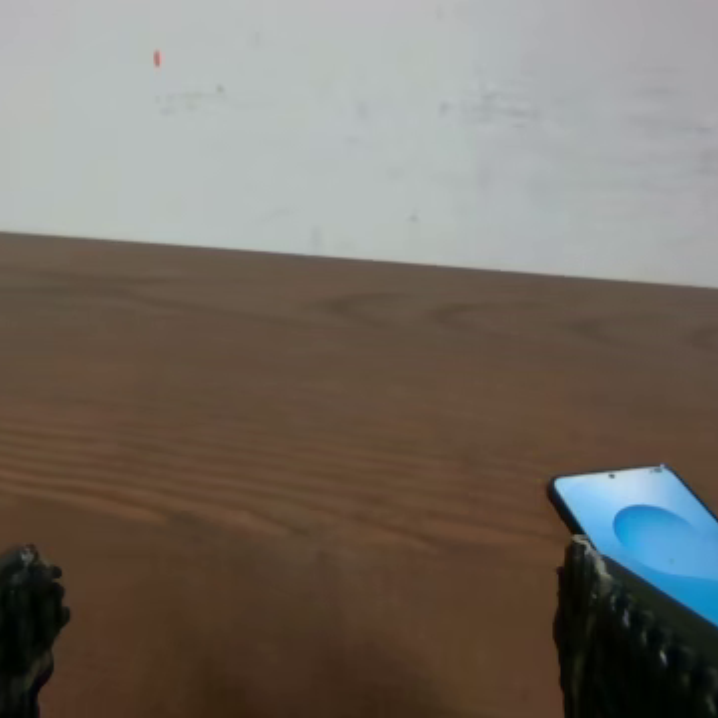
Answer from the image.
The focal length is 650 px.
### How far are the gripper fingertips from the phone at (643, 519)?
~28.3 centimetres

